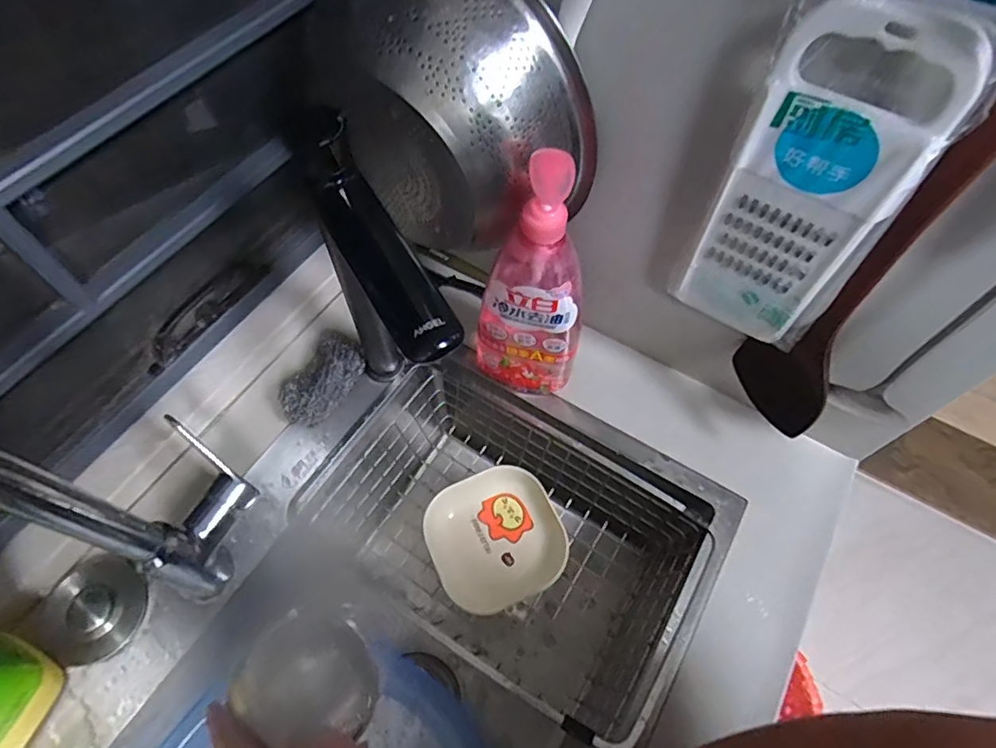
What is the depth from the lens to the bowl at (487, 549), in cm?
62.6
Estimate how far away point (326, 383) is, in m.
0.581
